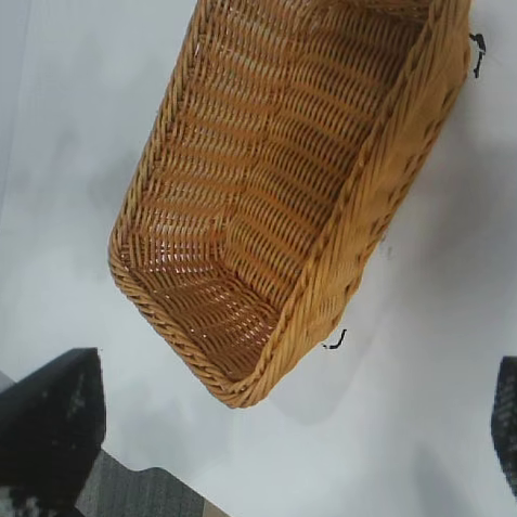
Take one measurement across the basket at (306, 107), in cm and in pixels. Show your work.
Actual size: about 17.2 cm
Edges: (153, 130), (390, 218)
Apparent size = sqrt((390 - 153)^2 + (218 - 130)^2) = 253 px
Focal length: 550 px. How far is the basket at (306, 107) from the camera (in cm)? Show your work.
Depth = focal length * actual size / apparent size = 550 * 17.2 / 253 = 37.4 cm
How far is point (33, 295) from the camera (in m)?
0.663
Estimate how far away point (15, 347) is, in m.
0.685
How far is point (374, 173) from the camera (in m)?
0.271
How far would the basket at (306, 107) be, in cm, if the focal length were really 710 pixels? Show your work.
Depth = focal length * actual size / apparent size = 710 * 17.2 / 253 = 48.3 cm
